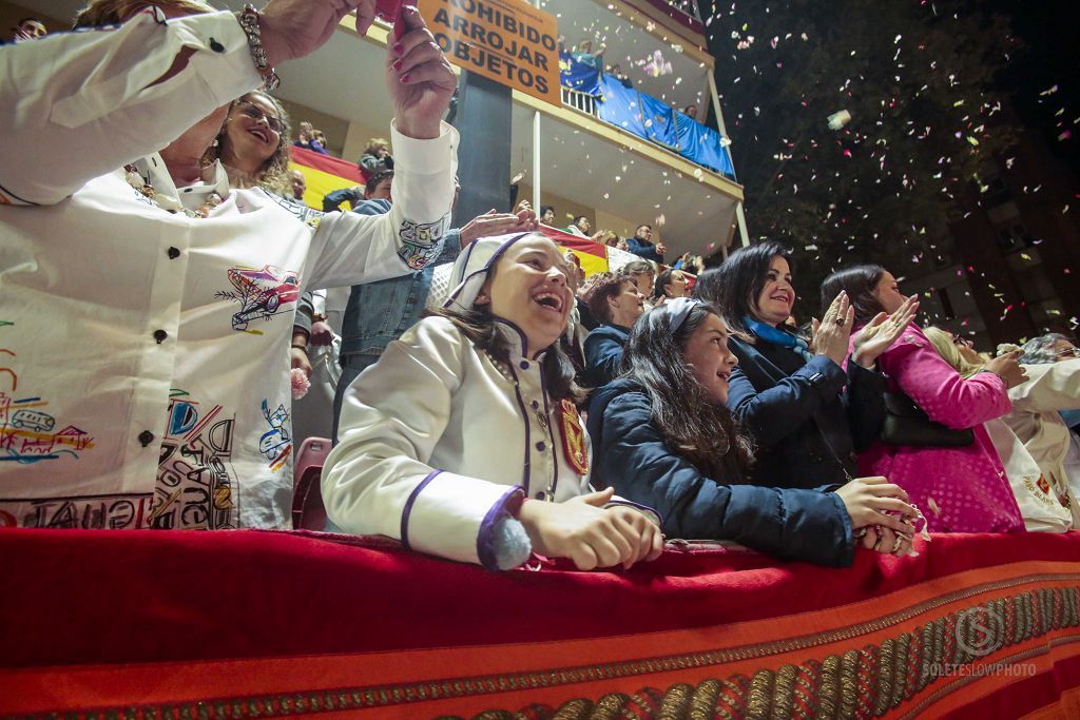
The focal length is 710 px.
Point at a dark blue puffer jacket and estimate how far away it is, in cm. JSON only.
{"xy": [708, 495], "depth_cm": 131.6}
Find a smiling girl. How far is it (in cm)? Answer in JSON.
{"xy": [481, 428], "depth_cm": 120.5}
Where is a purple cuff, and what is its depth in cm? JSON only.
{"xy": [494, 521], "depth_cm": 87.7}
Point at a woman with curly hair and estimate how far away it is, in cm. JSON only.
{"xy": [715, 456], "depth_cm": 155.2}
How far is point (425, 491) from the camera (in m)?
0.909
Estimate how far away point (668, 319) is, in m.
1.834
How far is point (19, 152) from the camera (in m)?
0.952
